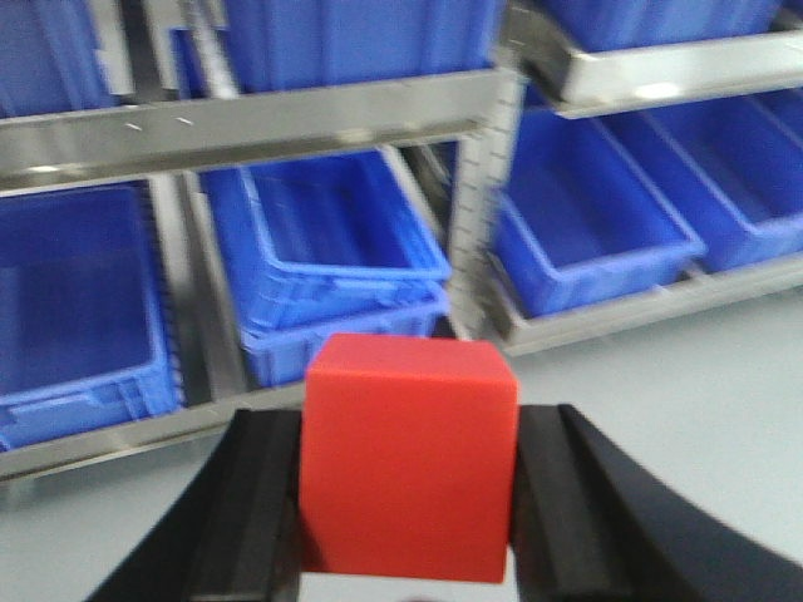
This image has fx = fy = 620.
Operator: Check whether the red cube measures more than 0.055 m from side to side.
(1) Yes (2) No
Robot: 2
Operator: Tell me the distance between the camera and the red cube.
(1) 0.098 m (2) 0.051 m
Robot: 1
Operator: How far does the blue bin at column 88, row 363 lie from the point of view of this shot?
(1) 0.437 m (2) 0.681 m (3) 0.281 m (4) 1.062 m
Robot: 4
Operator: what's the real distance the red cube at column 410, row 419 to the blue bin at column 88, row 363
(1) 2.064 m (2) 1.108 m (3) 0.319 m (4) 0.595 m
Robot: 2
